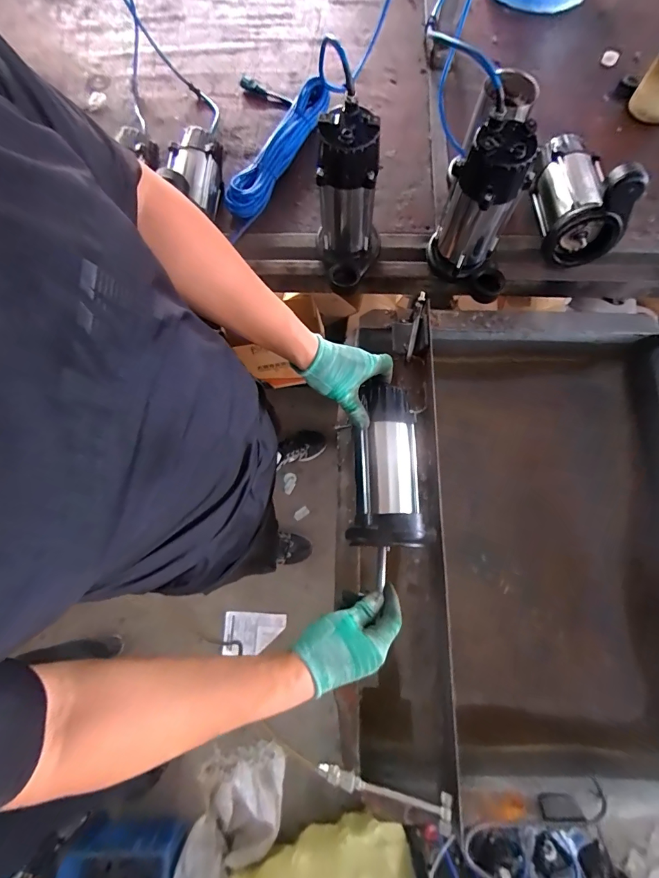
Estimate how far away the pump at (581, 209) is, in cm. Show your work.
Edges: (598, 157), (549, 263)
Physical size: about 20.5 cm
Size in pixels = sqrt((598 - 549)^2 + (263 - 157)^2) = 117 px
Focal length: about 380 px
Distance from the camera = focal length * physical size / size in pixels = 380 * 20.5 / 117 = 66.6 cm
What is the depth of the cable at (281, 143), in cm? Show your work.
Edges: (323, 81), (233, 216)
Physical size: about 33.8 cm
Size in pixels = sqrt((323 - 233)^2 + (216 - 81)^2) = 162 px
Distance from the camera = focal length * physical size / size in pixels = 380 * 33.8 / 162 = 79.3 cm
